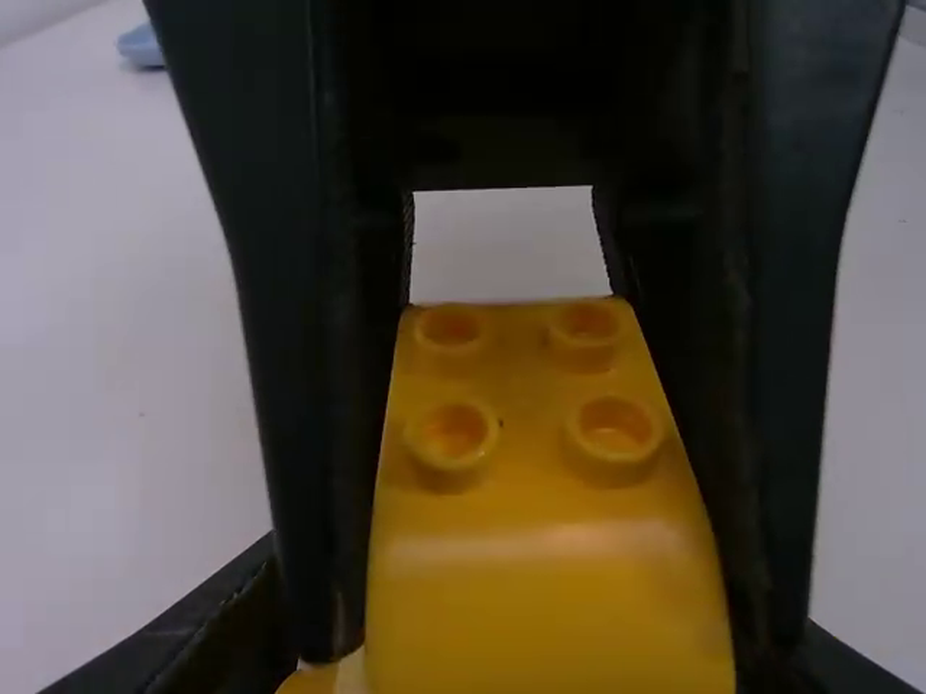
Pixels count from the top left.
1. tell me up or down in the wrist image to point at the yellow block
up
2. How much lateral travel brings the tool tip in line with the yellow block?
right: 0.6cm
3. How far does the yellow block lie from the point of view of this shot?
about 5.2cm
